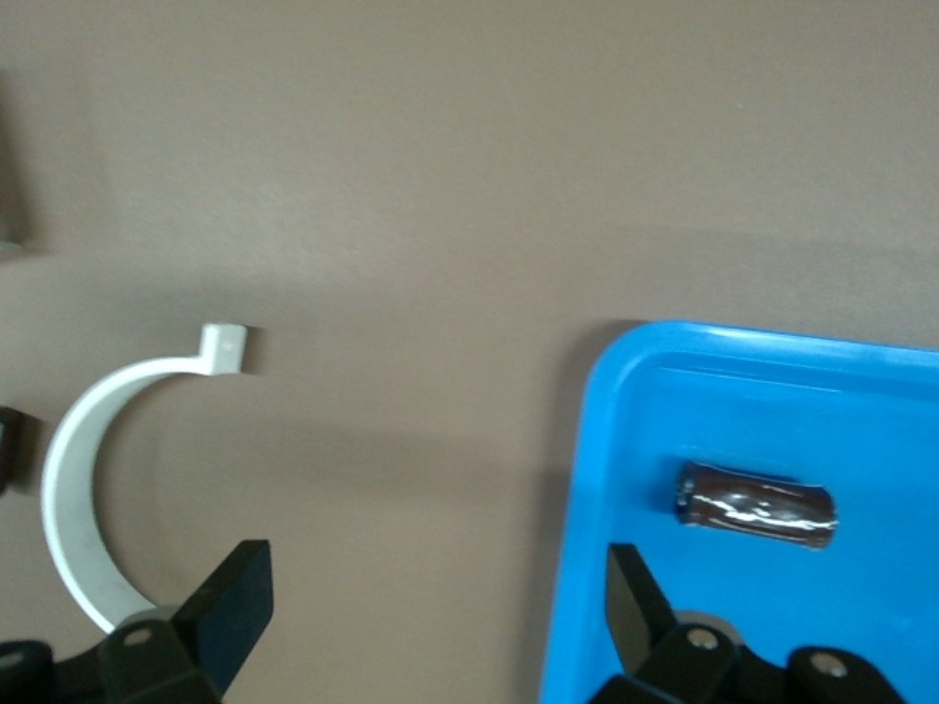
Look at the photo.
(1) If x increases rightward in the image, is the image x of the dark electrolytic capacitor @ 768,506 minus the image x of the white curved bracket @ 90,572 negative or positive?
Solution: positive
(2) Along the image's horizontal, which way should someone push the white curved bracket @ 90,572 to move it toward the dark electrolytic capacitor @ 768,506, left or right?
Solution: right
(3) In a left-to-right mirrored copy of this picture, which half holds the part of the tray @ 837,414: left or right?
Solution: left
